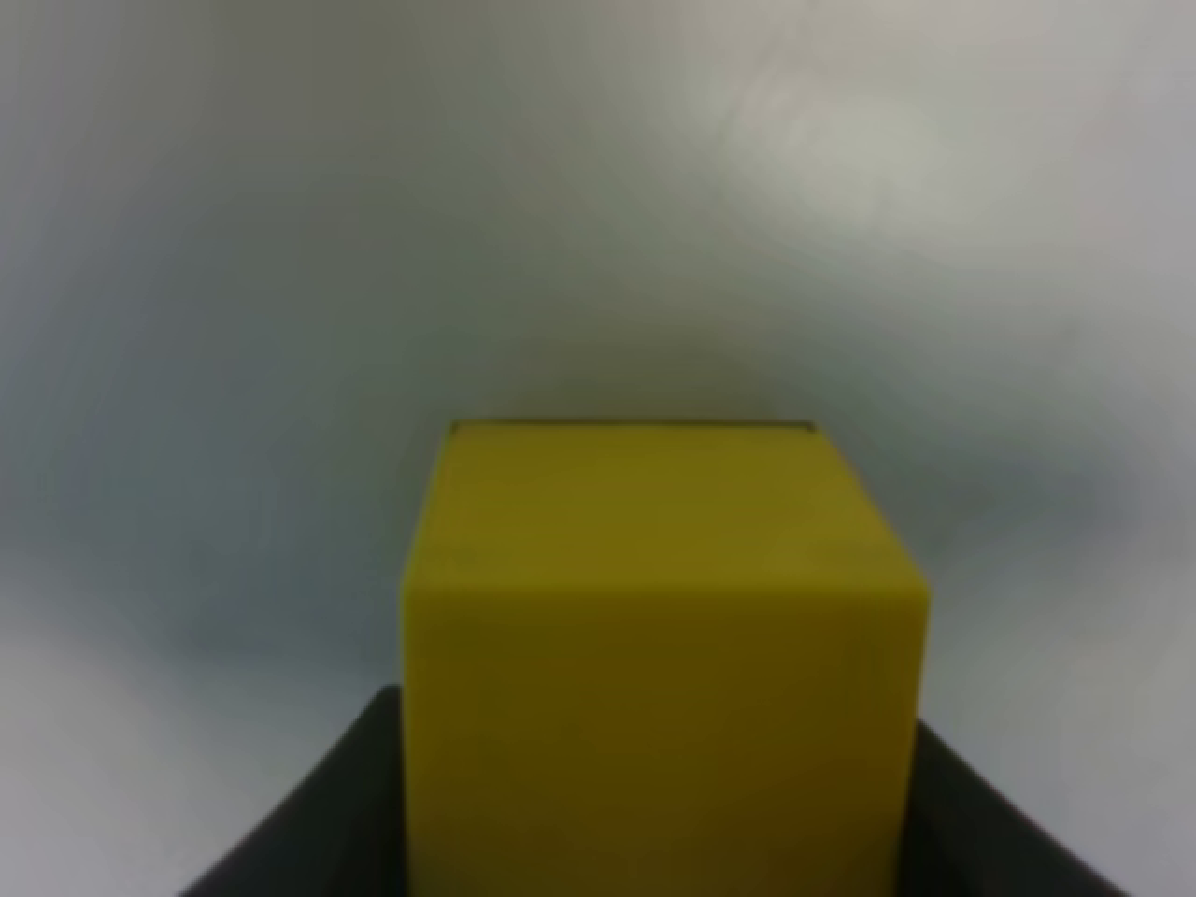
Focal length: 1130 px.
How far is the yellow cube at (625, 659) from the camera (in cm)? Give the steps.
Physical size ≈ 4.1 cm
Endpoints: (404, 659), (922, 659)
Size in the image = 922 - 404 = 518 px
Distance = focal length * physical size / size in the image = 1130 * 4.1 / 518 = 8.9 cm
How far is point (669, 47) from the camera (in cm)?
12.0
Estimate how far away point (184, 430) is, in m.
0.138
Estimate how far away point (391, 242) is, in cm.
12.9
